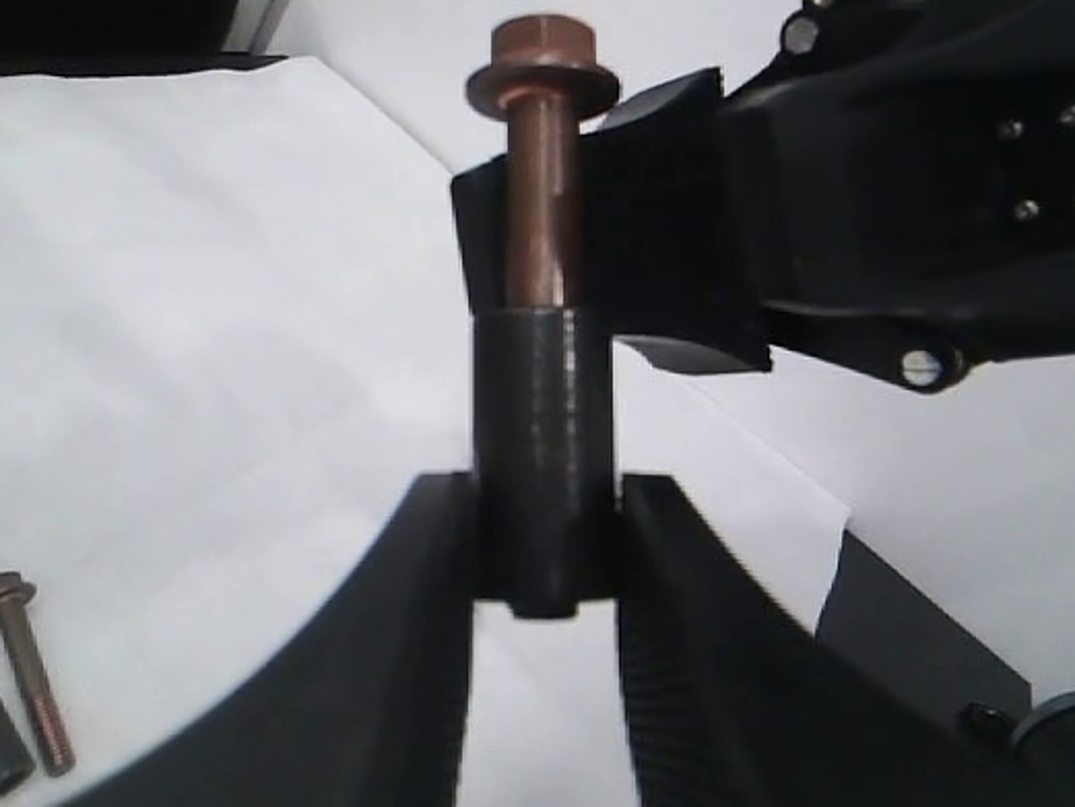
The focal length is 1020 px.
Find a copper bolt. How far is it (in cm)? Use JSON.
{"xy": [541, 83], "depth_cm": 13.3}
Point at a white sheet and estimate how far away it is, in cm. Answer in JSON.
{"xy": [170, 304], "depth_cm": 55.9}
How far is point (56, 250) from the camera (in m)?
0.544
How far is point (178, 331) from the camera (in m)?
0.547
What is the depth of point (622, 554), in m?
0.108
